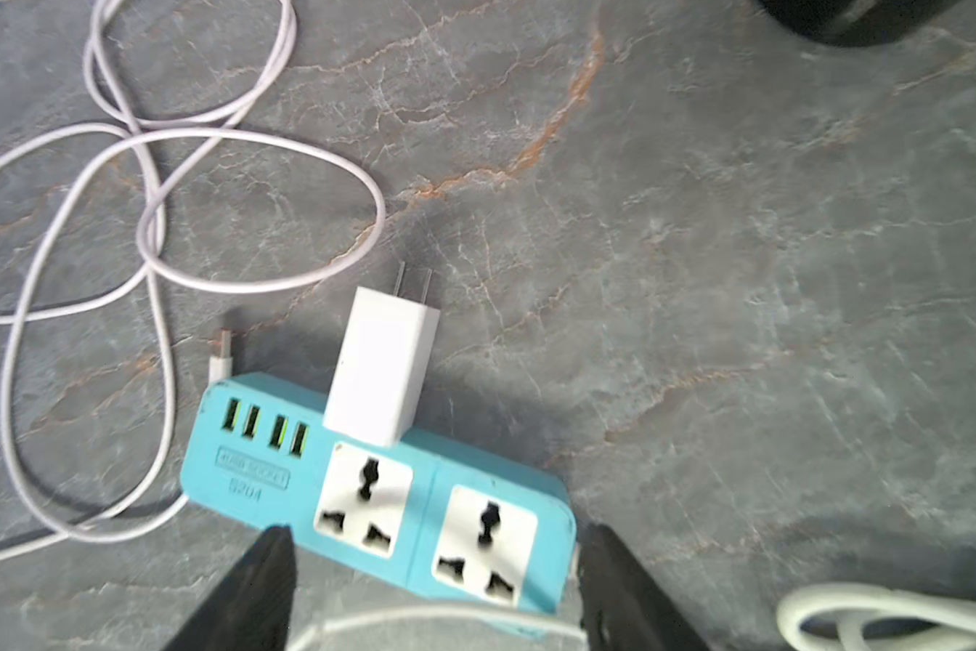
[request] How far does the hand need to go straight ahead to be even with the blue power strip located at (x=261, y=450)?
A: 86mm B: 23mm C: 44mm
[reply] A
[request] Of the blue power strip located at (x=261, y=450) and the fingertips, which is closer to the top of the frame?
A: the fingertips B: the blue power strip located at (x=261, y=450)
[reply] B
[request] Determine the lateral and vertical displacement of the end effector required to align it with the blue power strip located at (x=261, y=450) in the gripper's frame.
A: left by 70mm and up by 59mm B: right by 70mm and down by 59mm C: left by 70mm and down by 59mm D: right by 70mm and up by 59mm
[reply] C
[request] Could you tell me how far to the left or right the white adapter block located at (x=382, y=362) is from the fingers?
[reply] left by 19mm
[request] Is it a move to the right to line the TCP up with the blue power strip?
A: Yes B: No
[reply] B
